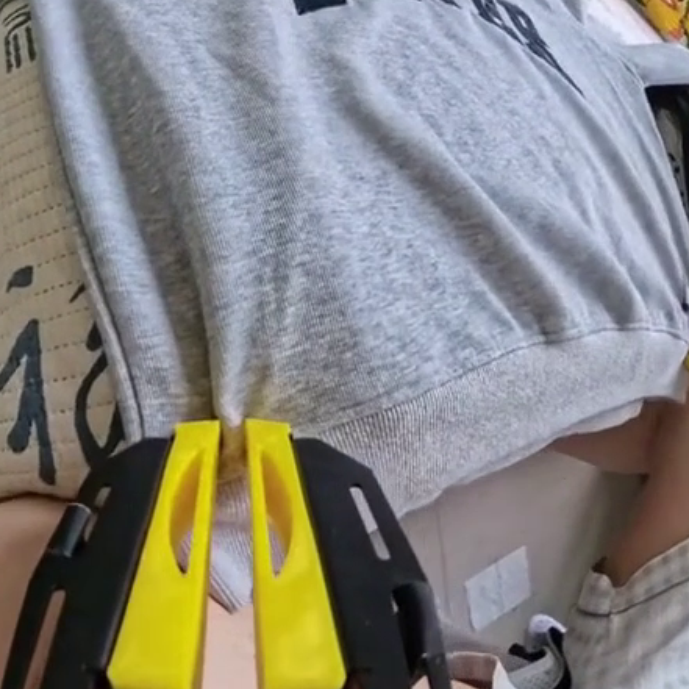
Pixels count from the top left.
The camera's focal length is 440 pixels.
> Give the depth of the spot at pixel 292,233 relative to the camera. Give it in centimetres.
That's 19.7cm.
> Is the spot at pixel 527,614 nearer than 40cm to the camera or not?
No.
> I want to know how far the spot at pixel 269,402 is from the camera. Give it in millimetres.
Estimated at 182mm.
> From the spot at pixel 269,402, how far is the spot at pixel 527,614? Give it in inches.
42.5in
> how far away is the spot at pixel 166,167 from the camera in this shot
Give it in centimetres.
I'd say 18.8cm.
